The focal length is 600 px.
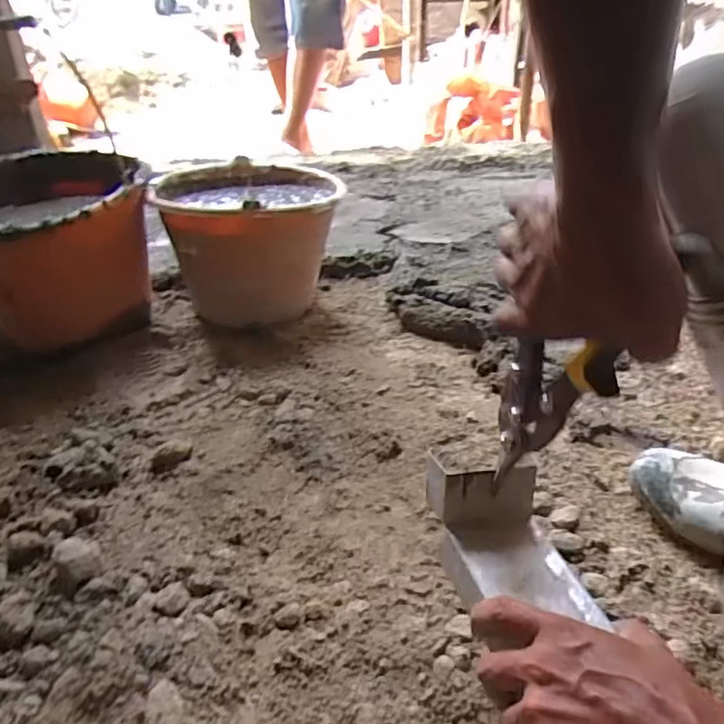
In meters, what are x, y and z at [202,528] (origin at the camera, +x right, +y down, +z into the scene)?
(-0.155, 0.162, 0.588)

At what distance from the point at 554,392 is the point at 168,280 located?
793 millimetres

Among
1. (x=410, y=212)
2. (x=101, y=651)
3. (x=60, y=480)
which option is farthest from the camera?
(x=410, y=212)

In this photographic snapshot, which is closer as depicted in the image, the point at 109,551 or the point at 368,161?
the point at 109,551

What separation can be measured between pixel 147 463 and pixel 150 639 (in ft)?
0.732

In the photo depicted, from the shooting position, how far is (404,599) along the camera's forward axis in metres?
0.520

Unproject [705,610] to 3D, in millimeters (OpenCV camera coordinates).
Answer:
(289, 209, 507)

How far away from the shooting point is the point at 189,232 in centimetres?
81.3

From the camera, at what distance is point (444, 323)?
88.3 cm

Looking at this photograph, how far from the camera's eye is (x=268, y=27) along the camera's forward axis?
1.976 metres

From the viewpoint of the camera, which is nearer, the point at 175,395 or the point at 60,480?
the point at 60,480

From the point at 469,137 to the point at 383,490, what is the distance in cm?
153.2

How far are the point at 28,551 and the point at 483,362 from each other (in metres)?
0.563

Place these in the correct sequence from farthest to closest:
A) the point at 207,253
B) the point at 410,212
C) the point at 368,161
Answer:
1. the point at 368,161
2. the point at 410,212
3. the point at 207,253

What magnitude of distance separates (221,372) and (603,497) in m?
0.478

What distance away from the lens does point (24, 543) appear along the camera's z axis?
21.35 inches

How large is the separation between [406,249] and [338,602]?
2.246 ft

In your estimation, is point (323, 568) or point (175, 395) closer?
point (323, 568)

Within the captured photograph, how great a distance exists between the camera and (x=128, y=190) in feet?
2.535

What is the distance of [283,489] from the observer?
0.633m

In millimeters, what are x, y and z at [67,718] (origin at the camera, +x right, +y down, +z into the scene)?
(-208, 251, 426)

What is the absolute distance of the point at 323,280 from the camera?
103.8 cm

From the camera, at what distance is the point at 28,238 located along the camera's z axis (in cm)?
69.4
